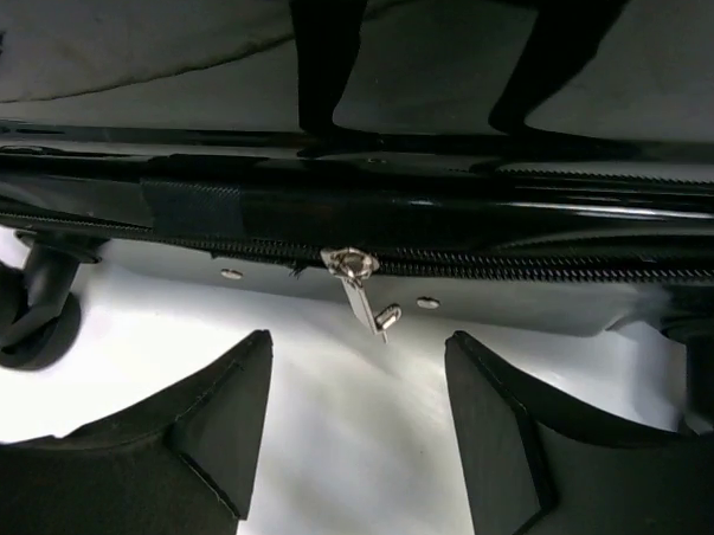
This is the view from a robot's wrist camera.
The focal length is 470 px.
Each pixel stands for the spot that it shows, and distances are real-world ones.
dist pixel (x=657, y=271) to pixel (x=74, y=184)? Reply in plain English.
The estimated distance from pixel (x=74, y=184) to pixel (x=657, y=271) is 15.4cm.

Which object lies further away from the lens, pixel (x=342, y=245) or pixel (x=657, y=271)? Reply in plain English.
Of pixel (x=342, y=245) and pixel (x=657, y=271), the more distant from the viewpoint is pixel (x=342, y=245).

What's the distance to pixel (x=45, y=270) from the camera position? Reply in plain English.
From the viewpoint of this photo, pixel (x=45, y=270) is 25.2cm away.

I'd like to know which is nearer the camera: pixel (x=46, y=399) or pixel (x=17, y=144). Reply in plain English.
Of the two, pixel (x=46, y=399) and pixel (x=17, y=144), the one nearest the camera is pixel (x=17, y=144).

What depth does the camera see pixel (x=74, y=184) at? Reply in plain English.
In this image, the depth of pixel (x=74, y=184) is roughly 13.5cm.

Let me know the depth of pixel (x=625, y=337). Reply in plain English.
Pixel (x=625, y=337) sits 20.4cm from the camera.

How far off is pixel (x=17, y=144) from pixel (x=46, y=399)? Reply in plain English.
The estimated distance from pixel (x=17, y=144) to pixel (x=46, y=399) is 17.5cm.

